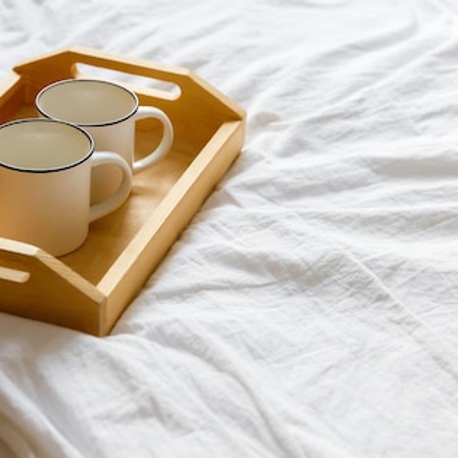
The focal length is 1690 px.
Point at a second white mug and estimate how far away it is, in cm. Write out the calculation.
Pixel: (105, 122)
Opposite edges: (53, 83), (156, 162)
Size in the image = sqrt((156 - 53)^2 + (162 - 83)^2) = 130 px
Real size ≈ 10.8 cm
Depth = focal length * real size / size in the image = 1690 * 10.8 / 130 = 140.4 cm
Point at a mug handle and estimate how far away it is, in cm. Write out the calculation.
Pixel: (121, 188)
Opposite edges: (108, 214), (115, 154)
Size in the image = sqrt((115 - 108)^2 + (214 - 154)^2) = 60 px
Real size ≈ 4.8 cm
Depth = focal length * real size / size in the image = 1690 * 4.8 / 60 = 135.2 cm
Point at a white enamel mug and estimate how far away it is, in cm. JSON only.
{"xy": [47, 183], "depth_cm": 126.4}
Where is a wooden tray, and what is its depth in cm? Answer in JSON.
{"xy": [25, 275], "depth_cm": 123.8}
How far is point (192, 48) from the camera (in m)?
1.638
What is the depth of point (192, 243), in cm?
134.7
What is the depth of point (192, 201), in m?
1.381
